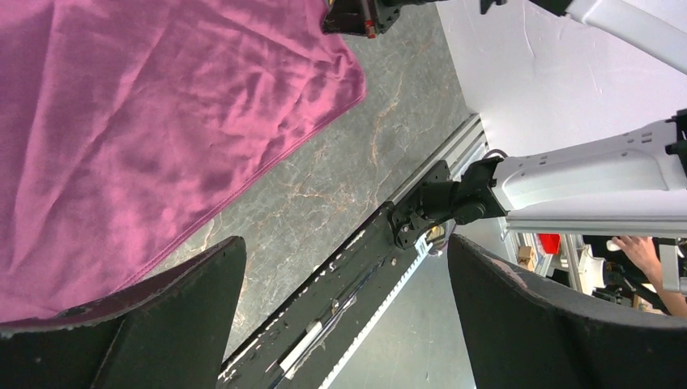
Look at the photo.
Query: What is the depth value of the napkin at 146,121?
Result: 12 in.
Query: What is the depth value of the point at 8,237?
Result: 10 in.
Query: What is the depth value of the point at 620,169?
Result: 15 in.
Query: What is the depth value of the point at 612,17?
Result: 11 in.
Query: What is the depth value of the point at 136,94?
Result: 12 in.
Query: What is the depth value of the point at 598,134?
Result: 26 in.
